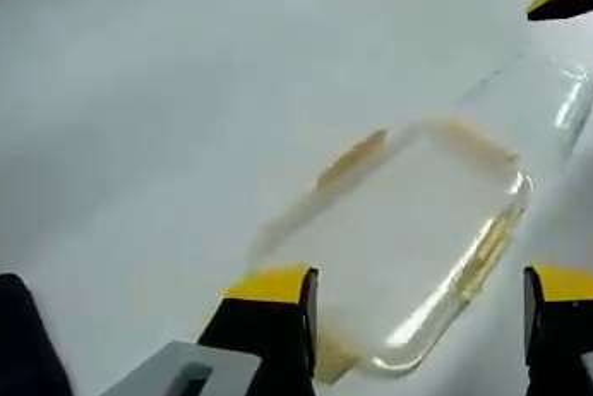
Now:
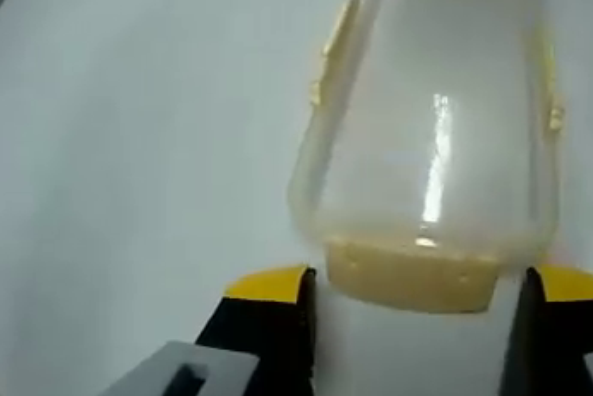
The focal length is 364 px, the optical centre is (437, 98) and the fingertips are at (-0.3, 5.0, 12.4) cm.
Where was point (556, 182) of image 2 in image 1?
[439, 336]
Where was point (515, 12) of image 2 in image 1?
[500, 203]
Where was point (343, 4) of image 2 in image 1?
[369, 132]
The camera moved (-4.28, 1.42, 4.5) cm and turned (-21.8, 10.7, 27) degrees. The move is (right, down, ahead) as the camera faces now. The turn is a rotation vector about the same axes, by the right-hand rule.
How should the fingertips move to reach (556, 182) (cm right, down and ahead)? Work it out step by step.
In image 1: (439, 336)
Lens distortion: too large to triangulate
Estimated depth ~ 15.1 cm
Right of the camera ~ 5.2 cm
Down from the camera ~ 3.7 cm
Offset = (right, down, depth) - fingertips = (5.2, 3.7, 15.1) - (-0.3, 5.0, 12.4) = (5.5, -1.3, 2.7) cm
Between the fingers? no
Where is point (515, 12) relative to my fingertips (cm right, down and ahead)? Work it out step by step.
In image 1: (500, 203)
Lens distortion: small
With the camera's turn undone = (500, 203) rotated by (21.8, -10.7, -27) degrees = (440, 43)
Parallax in x = 440 - 515 = -75 px
Pixels from centre = 440 - 437 = 3 px
Depth = (focal length * move right - pixels from centre * move ahead) / parallax = (364 * (-4.28) - 3 * 4.5) / (-75) = (-1557.92 - 13.5) / (-75) = -1571.42 / (-75) = 21.0 cm
Right of the camera ~ 4.6 cm
Down from the camera ~ -5.1 cm
Offset = (right, down, depth) - fingertips = (4.6, -5.1, 21.0) - (-0.3, 5.0, 12.4) = (4.9, -10.1, 8.6) cm
Between the fingers? no
